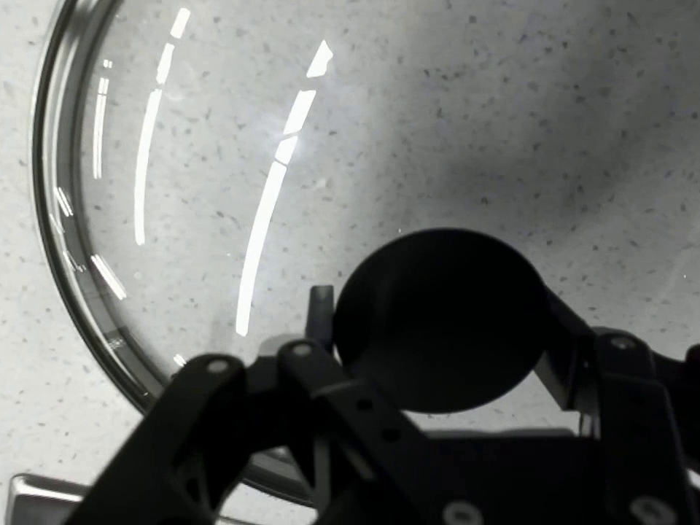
How far away does the spot at (565, 41) sit from the point where this was shot?
A: 349 mm
B: 173 mm
Answer: B: 173 mm
How far away does the spot at (232, 250) sit from the point where this was shot?
A: 571 mm
B: 946 mm
C: 208 mm
D: 344 mm
Answer: C: 208 mm
How far away does the spot at (324, 147) sit from the point where this was shot?
A: 111 mm
B: 189 mm
Answer: B: 189 mm
How far away does the spot at (560, 317) sit from the point where this was shot?
A: 143 mm
B: 44 mm
C: 79 mm
D: 260 mm
Answer: A: 143 mm
How far away does the spot at (187, 348) sit from the point where this was shot?
A: 229 mm
B: 451 mm
C: 887 mm
Answer: A: 229 mm
How far away does the spot at (448, 86) sit from the point where this was shot?
A: 711 mm
B: 449 mm
C: 179 mm
D: 284 mm
Answer: C: 179 mm
What's the camera's distance to the spot at (214, 244)?
A: 207 mm
B: 113 mm
C: 376 mm
Answer: A: 207 mm
Estimate the distance that separates the spot at (448, 86) and the spot at (560, 317).
A: 305 mm
B: 85 mm
C: 161 mm
D: 45 mm
Answer: B: 85 mm
